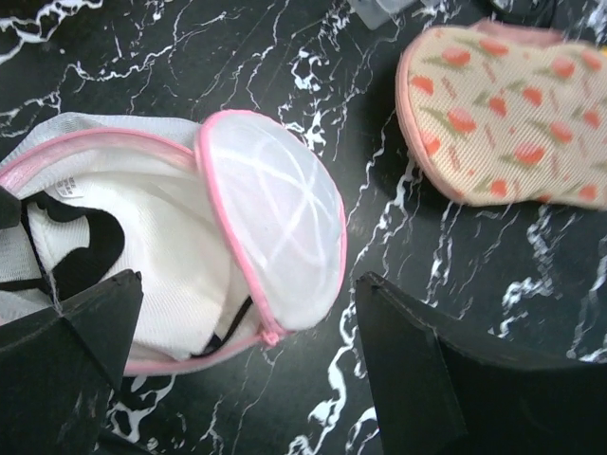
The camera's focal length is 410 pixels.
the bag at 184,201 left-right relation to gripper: left
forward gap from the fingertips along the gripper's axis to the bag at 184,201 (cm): 7
